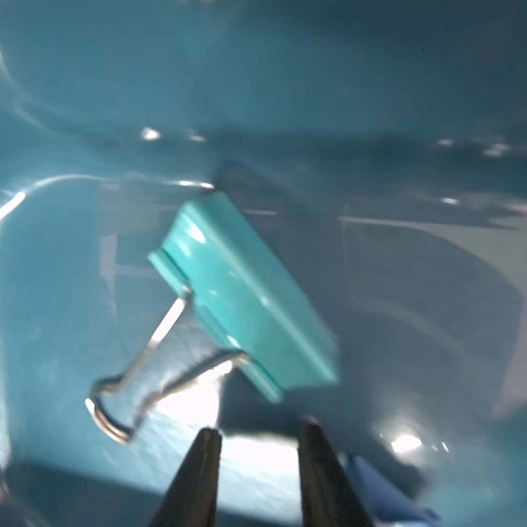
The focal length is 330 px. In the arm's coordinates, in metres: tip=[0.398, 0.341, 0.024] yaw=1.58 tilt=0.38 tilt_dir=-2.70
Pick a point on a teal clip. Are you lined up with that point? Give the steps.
Teal clip: pixel (247, 293)
Where the gripper would land: (259, 433)
Offset right in the image: about -0.003 m
Offset up in the image: about 0.043 m
Image right, in the arm's axes = (cos(yaw), sin(yaw)) = (cos(1.58), sin(1.58)) = (-0.009, 1.000)
Image up, in the arm's axes = (-sin(yaw), cos(yaw)) = (-1.000, -0.009)
Move = offset right * image right + offset up * image up = -0.003 * (-0.009, 1.000) + 0.043 * (-1.000, -0.009) = (-0.043, -0.003) m
Target = tip + move = (0.398, 0.341) + (-0.043, -0.003) = (0.355, 0.338) m
Length of the move = sqrt((-0.043)^2 + (-0.003)^2) = 0.043 m
Lined up (within 0.02 m)? 0.043 >= 0.02, so no
